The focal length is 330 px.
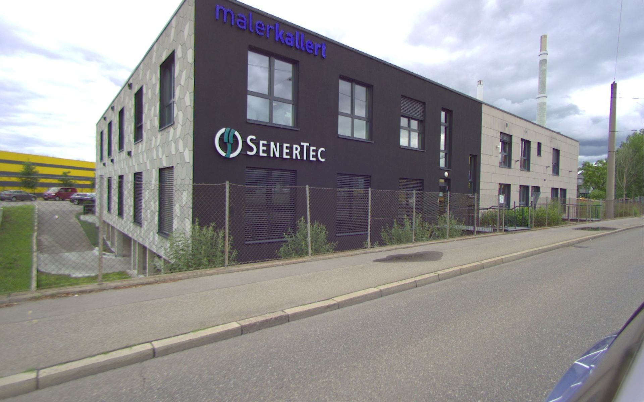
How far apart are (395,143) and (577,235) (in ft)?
27.0

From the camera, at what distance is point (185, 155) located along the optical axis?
10245 millimetres

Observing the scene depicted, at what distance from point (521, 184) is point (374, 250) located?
21051 millimetres

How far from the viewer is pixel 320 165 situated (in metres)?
12.7

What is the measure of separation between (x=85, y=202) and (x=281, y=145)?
30.6 m

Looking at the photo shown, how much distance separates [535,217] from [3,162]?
71.6 m

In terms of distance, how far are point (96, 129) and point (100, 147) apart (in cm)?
306

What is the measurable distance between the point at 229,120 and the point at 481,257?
808 cm

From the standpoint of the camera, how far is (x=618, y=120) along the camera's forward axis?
1200 inches

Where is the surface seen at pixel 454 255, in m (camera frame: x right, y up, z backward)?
(3.46, -1.42, -8.40)

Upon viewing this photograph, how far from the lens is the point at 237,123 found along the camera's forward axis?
10.6 metres

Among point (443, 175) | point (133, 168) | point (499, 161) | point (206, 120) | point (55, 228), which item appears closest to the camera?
point (206, 120)

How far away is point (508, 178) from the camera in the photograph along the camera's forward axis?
23.3 metres

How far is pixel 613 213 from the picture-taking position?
3056cm

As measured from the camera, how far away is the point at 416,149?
54.1ft

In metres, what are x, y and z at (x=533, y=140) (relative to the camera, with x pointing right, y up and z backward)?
(16.93, 4.31, -26.10)

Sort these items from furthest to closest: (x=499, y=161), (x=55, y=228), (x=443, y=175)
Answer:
(x=55, y=228) > (x=499, y=161) > (x=443, y=175)

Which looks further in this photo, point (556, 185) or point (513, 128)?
point (556, 185)

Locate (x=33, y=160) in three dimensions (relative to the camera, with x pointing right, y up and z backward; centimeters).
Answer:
(-4967, 613, -5807)

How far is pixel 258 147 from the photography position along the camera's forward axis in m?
11.0

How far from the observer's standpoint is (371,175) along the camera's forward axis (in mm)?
14657
